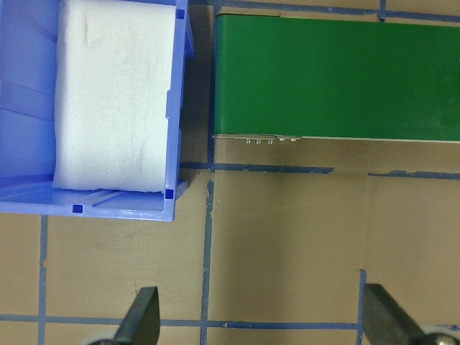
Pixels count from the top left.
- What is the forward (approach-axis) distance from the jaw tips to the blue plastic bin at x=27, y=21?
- ~24.8 centimeters
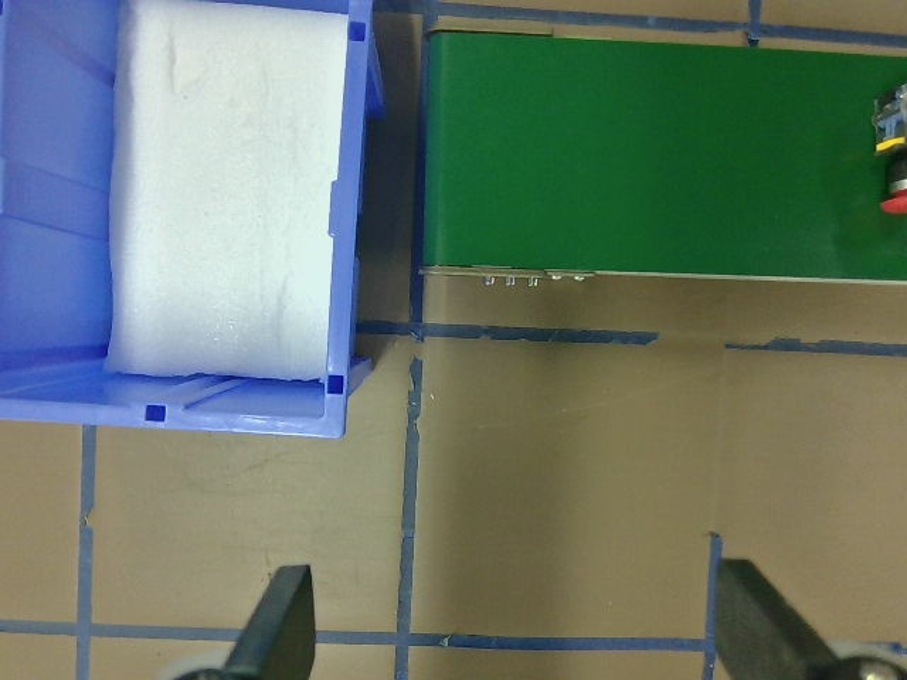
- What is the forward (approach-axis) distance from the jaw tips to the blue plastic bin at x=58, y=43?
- ~25.1 centimeters
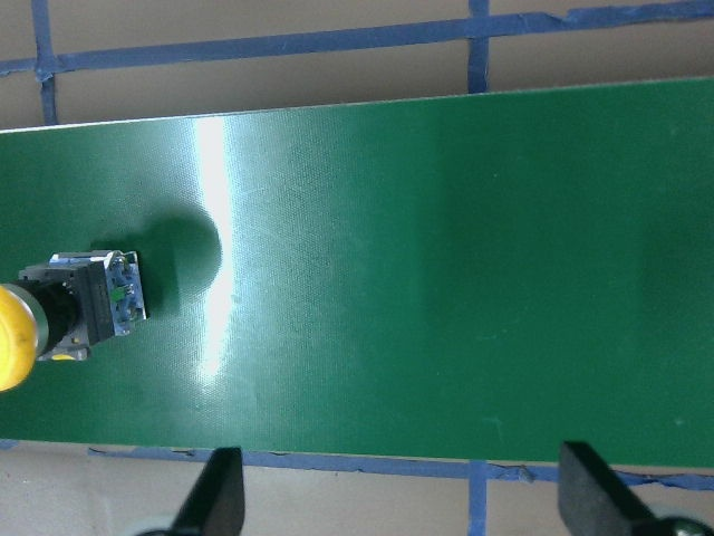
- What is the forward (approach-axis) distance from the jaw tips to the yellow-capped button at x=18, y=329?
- ~2.6 centimeters
